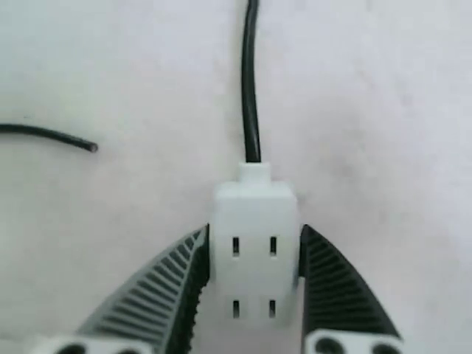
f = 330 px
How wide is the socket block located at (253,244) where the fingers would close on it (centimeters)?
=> 3 cm
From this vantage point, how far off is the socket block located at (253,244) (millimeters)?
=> 107 mm
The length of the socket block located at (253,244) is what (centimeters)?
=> 5 cm
